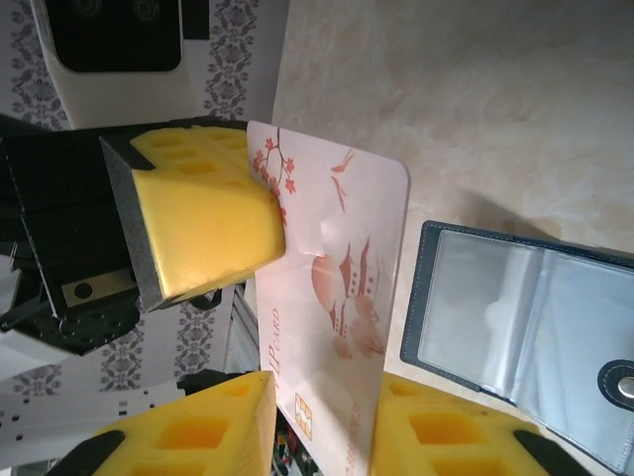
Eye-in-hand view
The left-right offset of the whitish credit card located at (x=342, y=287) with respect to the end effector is 0.004 m right.
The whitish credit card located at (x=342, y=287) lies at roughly 0.078 m from the camera.
